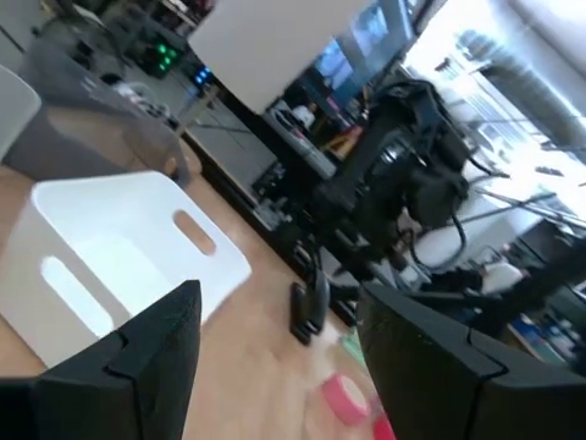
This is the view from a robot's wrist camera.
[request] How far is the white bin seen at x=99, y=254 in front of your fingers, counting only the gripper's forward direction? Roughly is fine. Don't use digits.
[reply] Twenty-four centimetres
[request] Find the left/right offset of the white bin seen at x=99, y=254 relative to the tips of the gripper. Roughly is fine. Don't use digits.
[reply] Fourteen centimetres to the left
